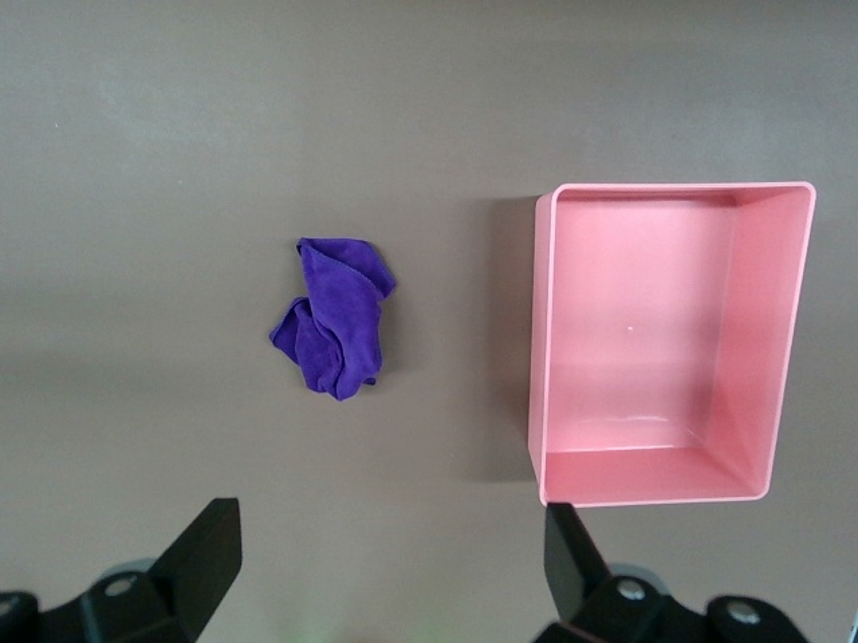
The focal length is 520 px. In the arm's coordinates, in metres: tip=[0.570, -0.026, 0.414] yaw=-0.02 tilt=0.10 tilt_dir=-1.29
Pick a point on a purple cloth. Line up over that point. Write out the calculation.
Purple cloth: pixel (326, 334)
Where the gripper would land: (407, 298)
Gap right in the picture ≈ -0.081 m
Gap up in the picture ≈ -0.027 m
Picture right, in the arm's axes = (cos(yaw), sin(yaw)) = (cos(-0.02), sin(-0.02)) = (1.000, -0.020)
Picture up, in the arm's axes = (-sin(yaw), cos(yaw)) = (0.020, 1.000)
Move = gap right × picture right + gap up × picture up = -0.081 × (1.000, -0.020) + (-0.027) × (0.020, 1.000) = (-0.082, -0.025) m
New position = tip + move = (0.570, -0.026) + (-0.082, -0.025) = (0.488, -0.051) m
Length of the move = √((-0.082)² + (-0.025)²) = 0.086 m
Lined up before moving (within 0.02 m)? 0.086 ≥ 0.02, so no
